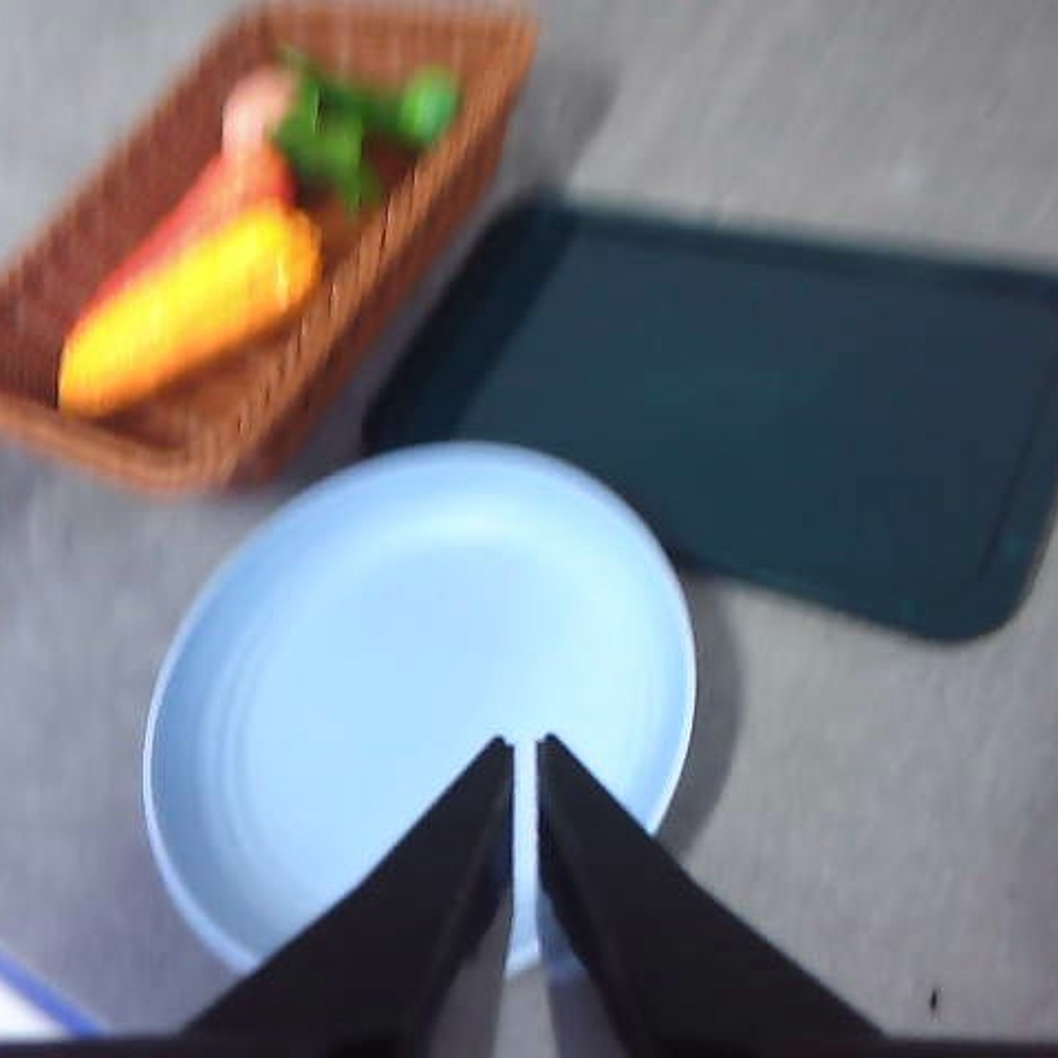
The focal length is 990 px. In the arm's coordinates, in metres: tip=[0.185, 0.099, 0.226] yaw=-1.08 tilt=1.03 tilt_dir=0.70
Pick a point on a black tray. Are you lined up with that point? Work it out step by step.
Black tray: at (790, 397)
Where the gripper would land if lowered vertically: (747, 1032)
Error right in the image ~ 0.045 m
Error up in the image ~ 0.211 m
Image right, in the arm's axes = (cos(yaw), sin(yaw)) = (cos(-1.08), sin(-1.08)) = (0.471, -0.882)
Image up, in the arm's axes = (-sin(yaw), cos(yaw)) = (0.882, 0.471)
Move = error right * image right + error up * image up = 0.045 * (0.471, -0.882) + 0.211 * (0.882, 0.471) = (0.207, 0.060) m
New position = tip + move = (0.185, 0.099) + (0.207, 0.060) = (0.392, 0.159) m
Length of the move = sqrt(0.207**2 + 0.060**2) = 0.216 m
Lined up (within 0.02 m)? 0.216 >= 0.02, so no
